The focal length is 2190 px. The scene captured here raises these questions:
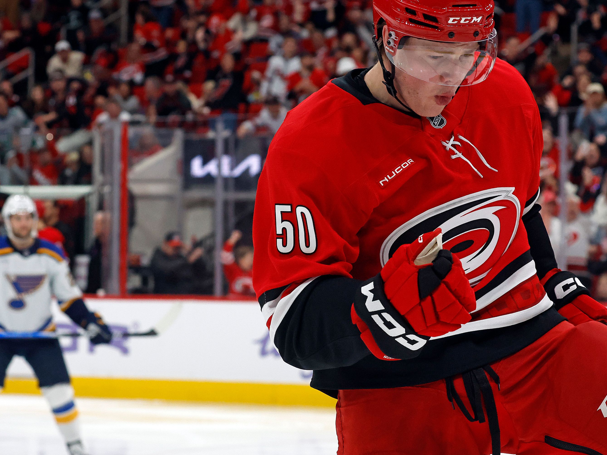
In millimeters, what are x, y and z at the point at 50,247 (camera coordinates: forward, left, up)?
(11633, 1345, -109)

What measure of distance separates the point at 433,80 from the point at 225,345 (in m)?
11.3

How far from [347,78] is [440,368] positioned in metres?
0.55

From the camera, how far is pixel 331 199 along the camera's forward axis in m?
3.65

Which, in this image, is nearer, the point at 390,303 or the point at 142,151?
the point at 390,303

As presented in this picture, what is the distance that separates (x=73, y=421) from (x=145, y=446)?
1.20 m

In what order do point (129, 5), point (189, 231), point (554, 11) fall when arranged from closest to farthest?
point (189, 231), point (554, 11), point (129, 5)

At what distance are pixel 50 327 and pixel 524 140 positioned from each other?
7705 mm

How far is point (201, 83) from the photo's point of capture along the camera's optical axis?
2038 centimetres

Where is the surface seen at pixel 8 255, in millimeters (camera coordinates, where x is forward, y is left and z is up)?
(11581, 1560, -147)

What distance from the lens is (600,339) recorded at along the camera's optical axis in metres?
3.86

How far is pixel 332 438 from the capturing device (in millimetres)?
12092

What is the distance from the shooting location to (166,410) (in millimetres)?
14455

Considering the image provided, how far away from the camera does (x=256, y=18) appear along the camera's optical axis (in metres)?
21.0

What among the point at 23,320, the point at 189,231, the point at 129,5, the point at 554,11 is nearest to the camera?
the point at 23,320

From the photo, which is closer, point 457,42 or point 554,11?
point 457,42

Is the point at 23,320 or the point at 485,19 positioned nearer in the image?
the point at 485,19

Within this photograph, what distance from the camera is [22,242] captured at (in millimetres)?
11540

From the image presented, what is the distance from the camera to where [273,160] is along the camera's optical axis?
12.2 ft

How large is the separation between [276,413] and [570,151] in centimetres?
274

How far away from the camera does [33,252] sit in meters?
11.6

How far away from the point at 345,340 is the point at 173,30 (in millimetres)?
18985

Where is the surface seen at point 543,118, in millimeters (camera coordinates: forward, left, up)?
(12732, -1399, 638)
